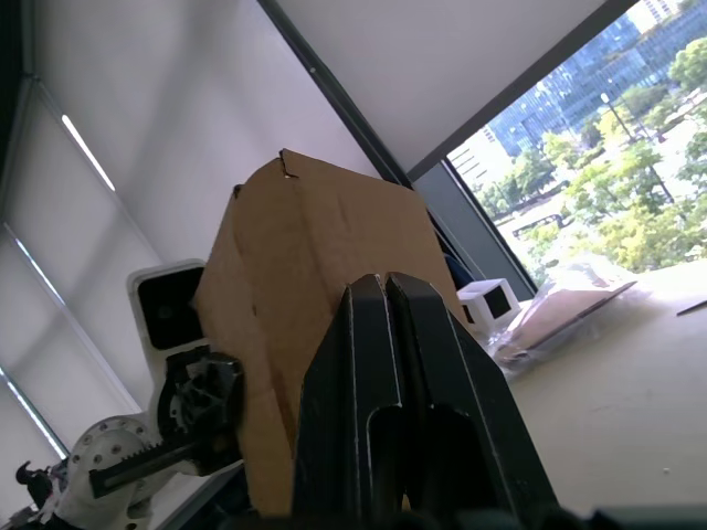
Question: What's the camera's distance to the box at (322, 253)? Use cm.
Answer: about 10.2 centimeters

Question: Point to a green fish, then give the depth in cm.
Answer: can't see any green fish

